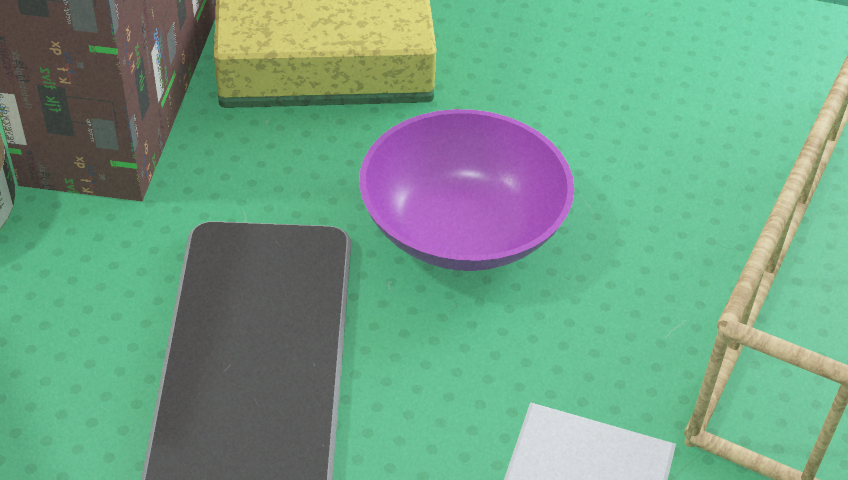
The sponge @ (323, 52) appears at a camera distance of 66.4 cm.
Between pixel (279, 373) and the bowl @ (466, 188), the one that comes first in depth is pixel (279, 373).
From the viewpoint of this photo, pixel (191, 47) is 69.0 cm away.
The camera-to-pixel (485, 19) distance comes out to 74.2 cm.
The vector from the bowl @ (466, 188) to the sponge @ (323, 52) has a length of 9.9 cm.
